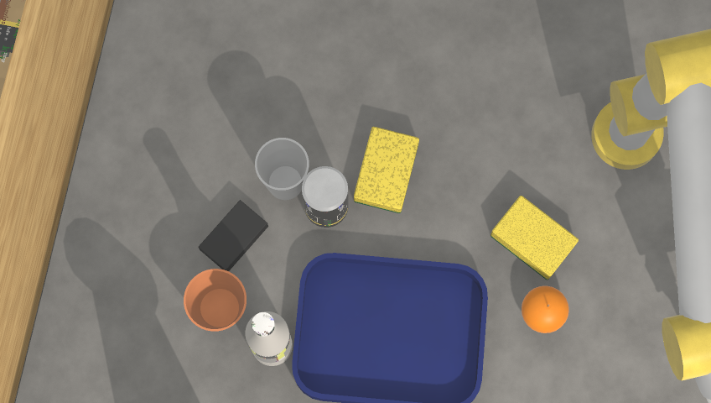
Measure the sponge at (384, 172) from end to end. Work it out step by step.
Physical span ≈ 11.7 cm
Endpoints: (376, 207), (395, 132)
Span in the image = √((395 - 376)² + (207 - 132)²) = 77 px
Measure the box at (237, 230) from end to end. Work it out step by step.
Physical span ≈ 9.4 cm
Endpoints: (212, 260), (254, 212)
Span in the image = √((254 - 212)² + (260 - 212)²) = 64 px
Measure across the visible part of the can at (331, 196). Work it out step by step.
Physical span ≈ 6.3 cm
Endpoints: (303, 196), (347, 196)
Span in the image = 347 - 303 = 44 px
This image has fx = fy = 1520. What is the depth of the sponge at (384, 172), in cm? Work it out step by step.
Distance from the camera = focal length × physical span / span in the image = 1520 × 11.7 / 77 = 231.0 cm
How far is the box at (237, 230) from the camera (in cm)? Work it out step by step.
Distance from the camera = focal length × physical span / span in the image = 1520 × 9.4 / 64 = 223.2 cm
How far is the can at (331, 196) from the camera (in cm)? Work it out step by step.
Distance from the camera = focal length × physical span / span in the image = 1520 × 6.3 / 44 = 217.6 cm
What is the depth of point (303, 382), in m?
2.220
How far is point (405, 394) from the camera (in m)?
2.216
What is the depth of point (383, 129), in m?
2.273
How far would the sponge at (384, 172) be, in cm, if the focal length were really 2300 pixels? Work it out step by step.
Distance from the camera = focal length × physical span / span in the image = 2300 × 11.7 / 77 = 349.5 cm
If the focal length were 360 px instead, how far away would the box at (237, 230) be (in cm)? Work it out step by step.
Distance from the camera = focal length × physical span / span in the image = 360 × 9.4 / 64 = 52.9 cm
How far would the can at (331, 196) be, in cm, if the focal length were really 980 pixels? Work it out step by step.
Distance from the camera = focal length × physical span / span in the image = 980 × 6.3 / 44 = 140.3 cm
